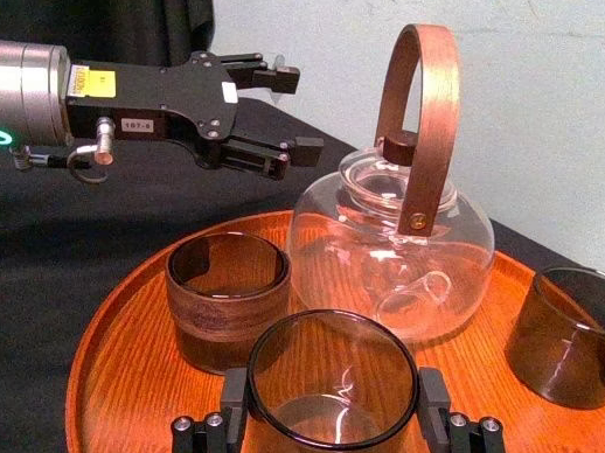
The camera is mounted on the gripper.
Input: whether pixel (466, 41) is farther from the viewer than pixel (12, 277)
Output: yep
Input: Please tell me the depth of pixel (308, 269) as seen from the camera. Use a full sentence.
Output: The photo places pixel (308, 269) at a depth of 30.0 cm.
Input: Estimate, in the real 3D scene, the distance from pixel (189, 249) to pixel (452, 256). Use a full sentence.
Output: As the crow flies, pixel (189, 249) to pixel (452, 256) is 16.2 cm.
